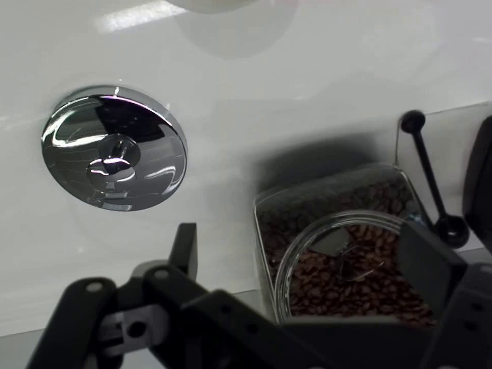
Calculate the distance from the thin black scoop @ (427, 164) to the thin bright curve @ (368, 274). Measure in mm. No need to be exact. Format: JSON {"result_mm": 126}
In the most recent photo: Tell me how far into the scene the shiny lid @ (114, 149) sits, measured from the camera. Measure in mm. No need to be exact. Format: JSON {"result_mm": 331}
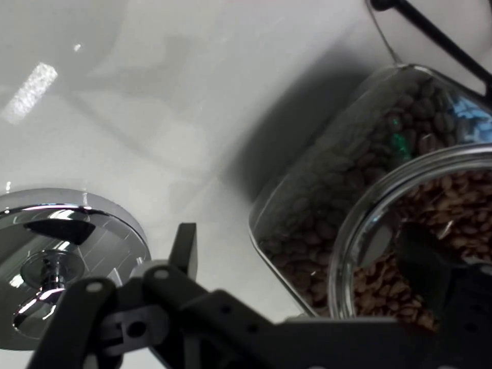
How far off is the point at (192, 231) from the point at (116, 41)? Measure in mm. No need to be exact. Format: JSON {"result_mm": 109}
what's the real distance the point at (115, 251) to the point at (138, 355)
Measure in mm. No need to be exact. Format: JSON {"result_mm": 146}
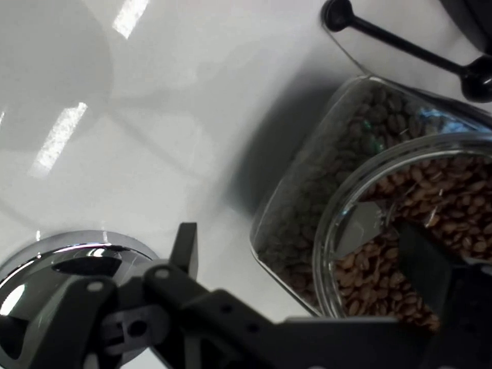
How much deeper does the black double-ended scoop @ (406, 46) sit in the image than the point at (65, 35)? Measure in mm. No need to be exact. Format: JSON {"result_mm": 90}
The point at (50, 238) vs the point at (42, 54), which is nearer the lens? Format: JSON {"result": "point at (42, 54)"}
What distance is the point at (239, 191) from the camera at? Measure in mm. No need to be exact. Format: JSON {"result_mm": 291}
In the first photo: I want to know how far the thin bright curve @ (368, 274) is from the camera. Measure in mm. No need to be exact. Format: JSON {"result_mm": 353}
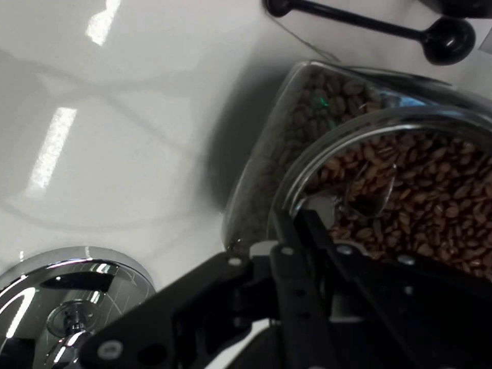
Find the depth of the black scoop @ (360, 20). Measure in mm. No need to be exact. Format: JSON {"result_mm": 283}
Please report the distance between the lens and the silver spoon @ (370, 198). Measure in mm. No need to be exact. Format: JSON {"result_mm": 234}
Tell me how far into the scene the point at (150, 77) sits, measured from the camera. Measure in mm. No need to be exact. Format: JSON {"result_mm": 235}
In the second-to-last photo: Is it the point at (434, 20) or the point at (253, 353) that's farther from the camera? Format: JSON {"result": "point at (434, 20)"}
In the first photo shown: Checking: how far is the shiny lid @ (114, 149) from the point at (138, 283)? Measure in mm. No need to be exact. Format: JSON {"result_mm": 240}
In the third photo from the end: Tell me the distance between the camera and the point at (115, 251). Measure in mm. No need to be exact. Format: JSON {"result_mm": 243}
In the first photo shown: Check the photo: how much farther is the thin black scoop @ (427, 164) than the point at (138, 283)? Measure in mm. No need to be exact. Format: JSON {"result_mm": 267}
